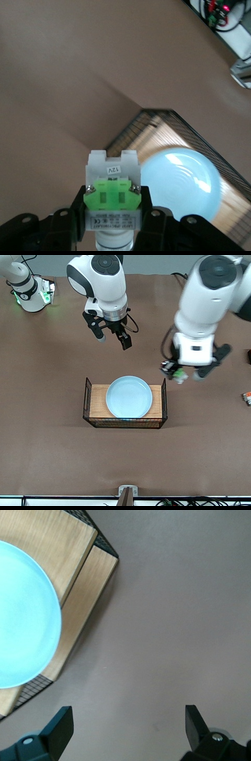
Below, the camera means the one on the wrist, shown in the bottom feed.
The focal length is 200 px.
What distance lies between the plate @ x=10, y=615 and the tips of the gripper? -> Roughly 20.9 cm
